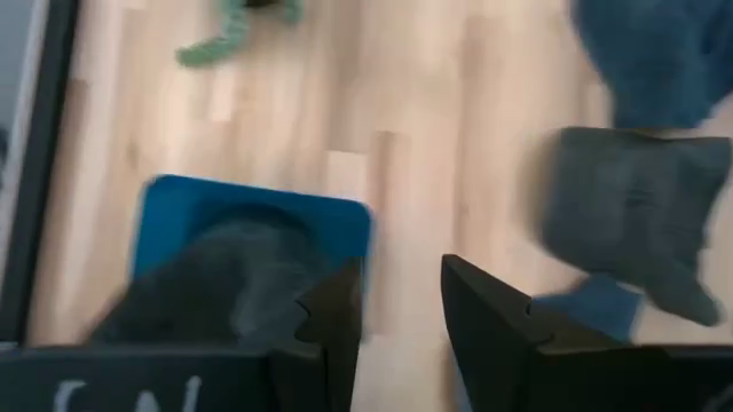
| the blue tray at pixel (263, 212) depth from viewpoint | 325 millimeters |
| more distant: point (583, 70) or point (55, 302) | Point (583, 70) |
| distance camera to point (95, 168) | 353 millimeters |
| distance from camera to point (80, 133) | 354 millimeters |
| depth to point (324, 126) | 375 millimeters |
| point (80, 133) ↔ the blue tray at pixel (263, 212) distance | 204 millimeters |
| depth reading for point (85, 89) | 358 millimeters |
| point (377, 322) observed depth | 367 millimeters |
